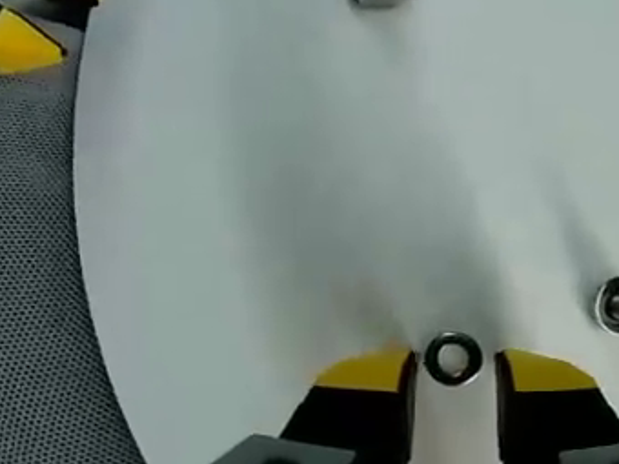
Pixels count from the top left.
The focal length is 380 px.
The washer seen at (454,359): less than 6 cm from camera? nope
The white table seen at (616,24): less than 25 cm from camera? yep
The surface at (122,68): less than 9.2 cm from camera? nope
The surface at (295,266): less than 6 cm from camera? nope
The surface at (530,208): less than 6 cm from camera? nope
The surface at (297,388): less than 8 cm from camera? nope
